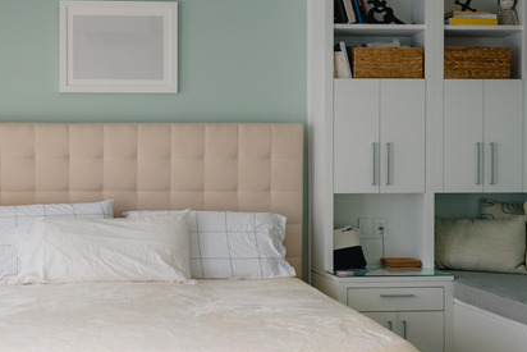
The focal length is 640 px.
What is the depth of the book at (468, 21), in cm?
361.5
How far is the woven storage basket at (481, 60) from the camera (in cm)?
363.5
